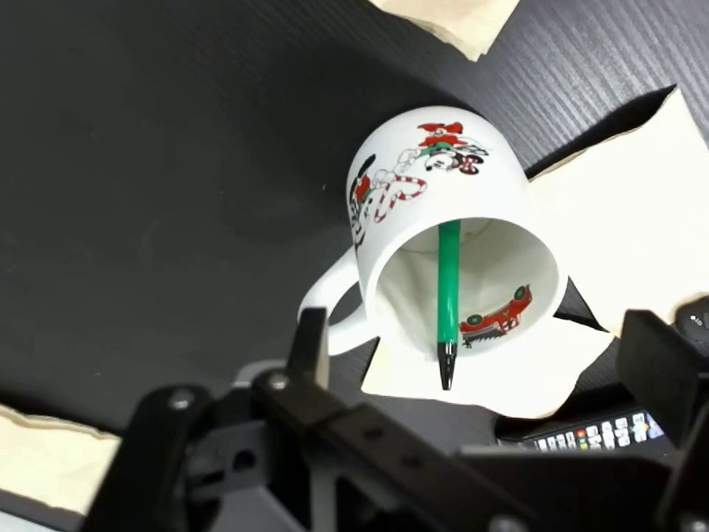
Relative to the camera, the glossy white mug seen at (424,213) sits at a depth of 0.217 meters.
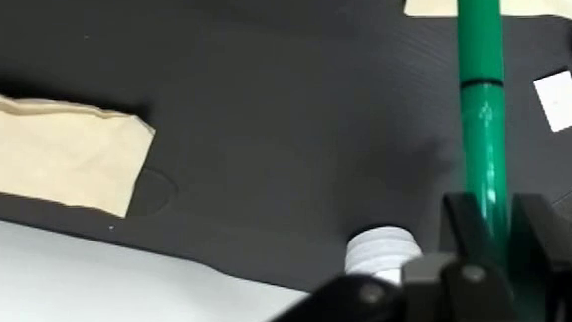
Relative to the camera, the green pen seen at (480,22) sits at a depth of 0.171 meters.
